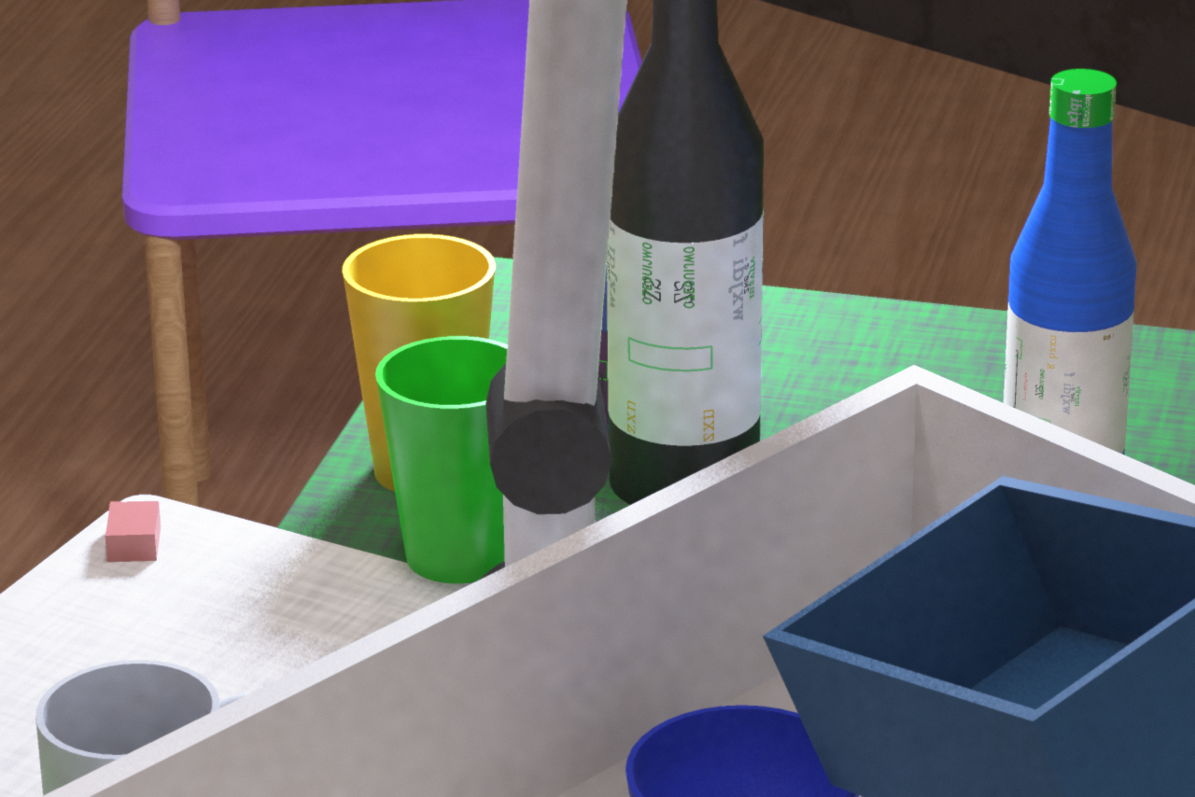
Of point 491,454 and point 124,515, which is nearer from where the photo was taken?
point 491,454

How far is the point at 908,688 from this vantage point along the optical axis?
55.94 inches

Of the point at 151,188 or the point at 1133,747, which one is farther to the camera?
the point at 151,188

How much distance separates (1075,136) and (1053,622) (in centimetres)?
26.3

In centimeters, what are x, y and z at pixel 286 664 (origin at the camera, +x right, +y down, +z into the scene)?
(-14.4, 12.3, 171.1)

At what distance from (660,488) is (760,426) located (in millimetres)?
106

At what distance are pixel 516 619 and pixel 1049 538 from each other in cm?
22.6

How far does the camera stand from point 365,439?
75.00 inches

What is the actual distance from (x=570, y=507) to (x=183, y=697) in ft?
0.676

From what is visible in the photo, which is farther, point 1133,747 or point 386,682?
point 386,682

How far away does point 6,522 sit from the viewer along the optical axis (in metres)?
3.400

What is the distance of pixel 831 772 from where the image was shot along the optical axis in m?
1.533

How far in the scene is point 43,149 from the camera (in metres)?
4.143

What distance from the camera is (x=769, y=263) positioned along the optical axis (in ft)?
12.684

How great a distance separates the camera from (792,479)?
1653 mm

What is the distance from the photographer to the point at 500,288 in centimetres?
205.9

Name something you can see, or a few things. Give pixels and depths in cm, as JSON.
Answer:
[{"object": "cup", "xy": [443, 454], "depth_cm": 173.2}, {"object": "block", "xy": [133, 531], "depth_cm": 179.1}]

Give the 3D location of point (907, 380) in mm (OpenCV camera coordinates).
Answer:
(143, -8, 1699)
